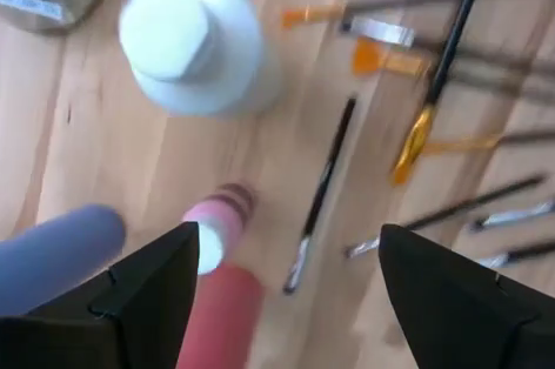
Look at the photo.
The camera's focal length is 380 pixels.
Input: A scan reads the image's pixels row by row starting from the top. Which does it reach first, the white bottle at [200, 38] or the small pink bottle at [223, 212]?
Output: the white bottle
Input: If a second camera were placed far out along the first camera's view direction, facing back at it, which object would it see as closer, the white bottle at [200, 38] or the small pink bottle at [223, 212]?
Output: the small pink bottle
